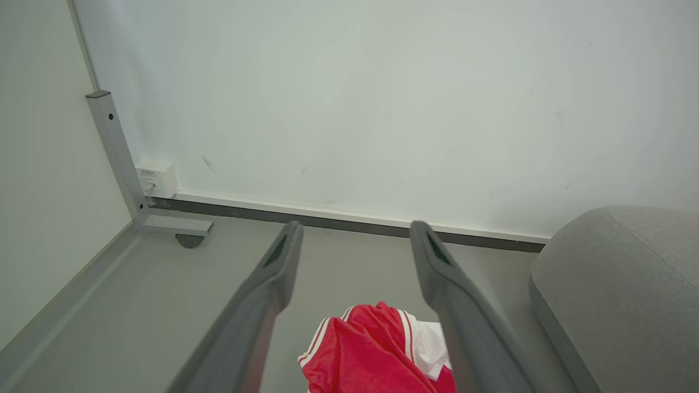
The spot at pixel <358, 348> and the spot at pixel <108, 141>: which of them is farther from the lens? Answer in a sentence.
The spot at pixel <108, 141> sits farther back.

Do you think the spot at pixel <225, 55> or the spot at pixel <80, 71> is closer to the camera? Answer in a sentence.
Pretty sure it's the spot at pixel <80, 71>.

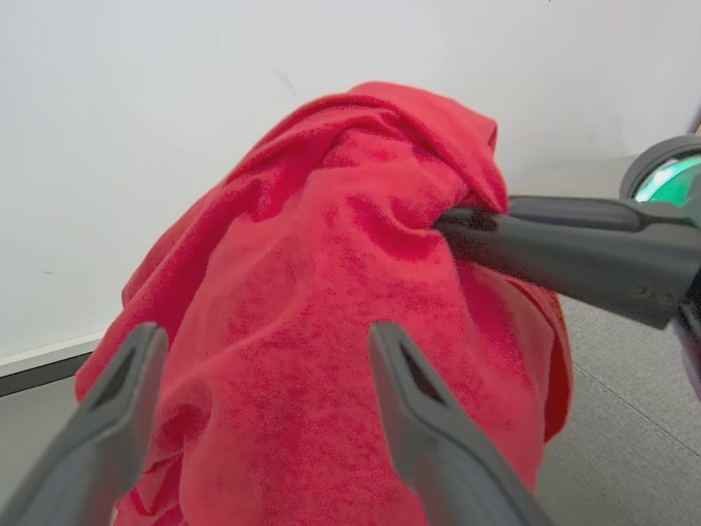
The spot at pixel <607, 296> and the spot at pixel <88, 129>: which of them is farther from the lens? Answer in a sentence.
The spot at pixel <88, 129> sits farther back.

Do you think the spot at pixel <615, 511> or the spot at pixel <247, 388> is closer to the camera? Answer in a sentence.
Pretty sure it's the spot at pixel <247, 388>.

